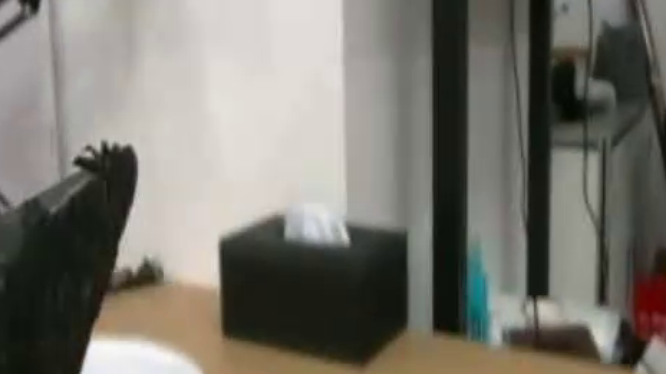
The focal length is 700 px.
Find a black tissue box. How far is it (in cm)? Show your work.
Position in the image: (335, 303)
Opposite edges: (220, 276), (406, 301)
Size in the image = √((406 - 220)² + (301 - 276)²) = 188 px
True size ≈ 22.2 cm
Distance = focal length · true size / size in the image = 700 · 22.2 / 188 = 82.7 cm
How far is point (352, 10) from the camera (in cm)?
87.3
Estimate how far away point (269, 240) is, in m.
0.834
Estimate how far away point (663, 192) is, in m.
2.665
